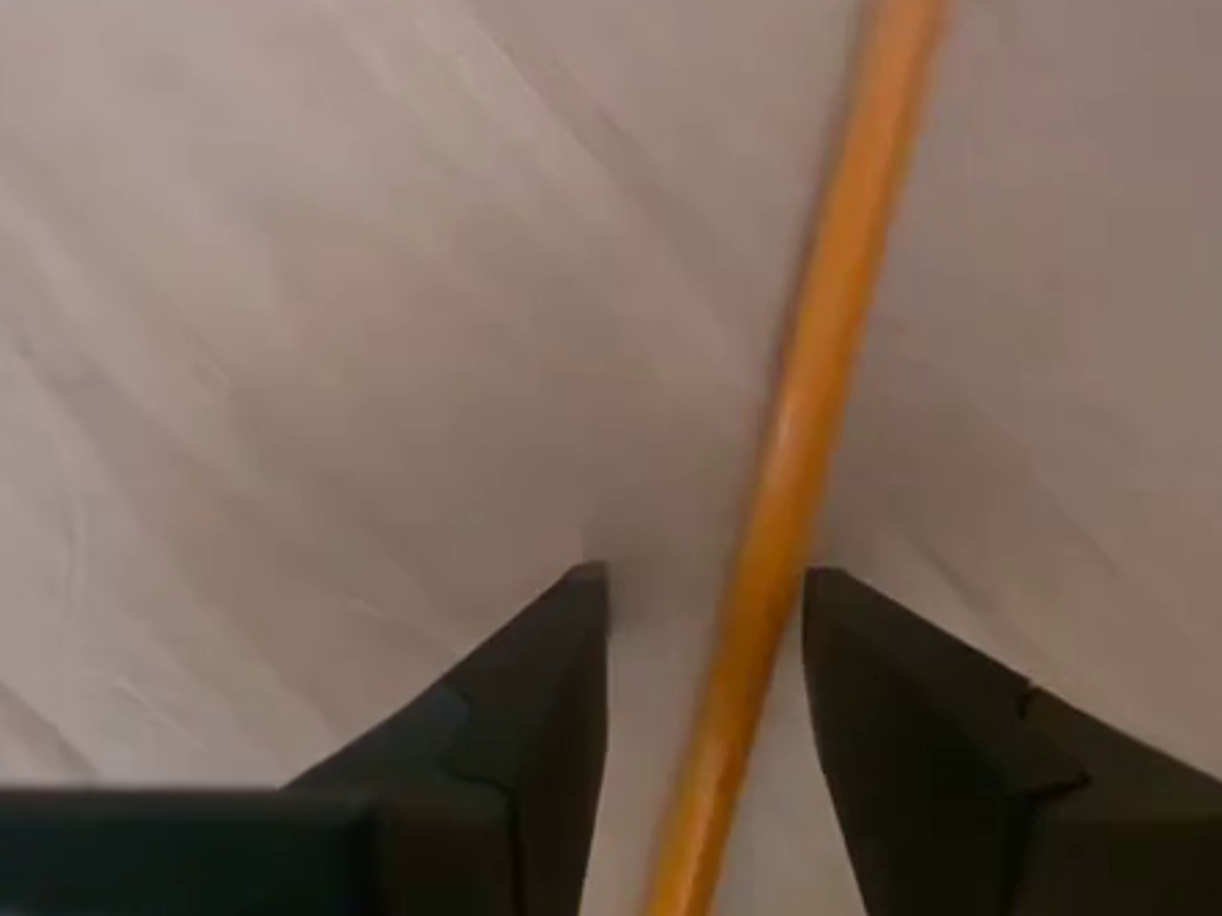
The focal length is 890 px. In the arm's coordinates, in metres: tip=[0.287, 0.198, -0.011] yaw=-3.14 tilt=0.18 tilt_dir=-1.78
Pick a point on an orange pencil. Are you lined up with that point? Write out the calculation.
Orange pencil: at (805, 441)
Spot straight below the gripper: (708, 605)
Offset right in the image: about 0.010 m
Offset up in the image: about 0.020 m
Image right, in the arm's axes = (cos(yaw), sin(yaw)) = (cos(-3.14), sin(-3.14)) = (-1.000, -0.002)
Image up, in the arm's axes = (-sin(yaw), cos(yaw)) = (0.002, -1.000)
Move = offset right * image right + offset up * image up = 0.010 * (-1.000, -0.002) + 0.020 * (0.002, -1.000) = (-0.010, -0.020) m
Goal = tip + move = (0.287, 0.198) + (-0.010, -0.020) = (0.277, 0.178) m
Length of the move = sqrt((-0.010)^2 + (-0.020)^2) = 0.022 m
Lined up (within 0.02 m)? 0.022 >= 0.02, so no
